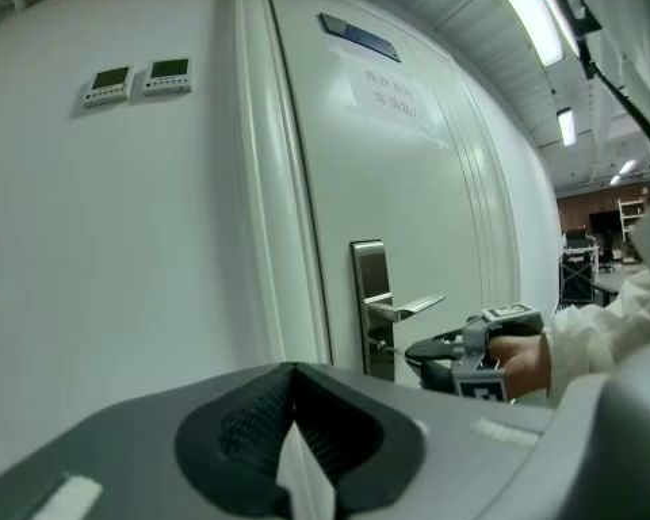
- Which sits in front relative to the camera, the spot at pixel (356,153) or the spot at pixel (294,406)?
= spot at pixel (294,406)
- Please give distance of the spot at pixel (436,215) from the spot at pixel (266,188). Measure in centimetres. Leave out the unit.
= 41.1
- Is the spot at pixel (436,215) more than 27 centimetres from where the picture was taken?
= Yes
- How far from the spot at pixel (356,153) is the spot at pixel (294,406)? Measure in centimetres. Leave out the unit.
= 41.0
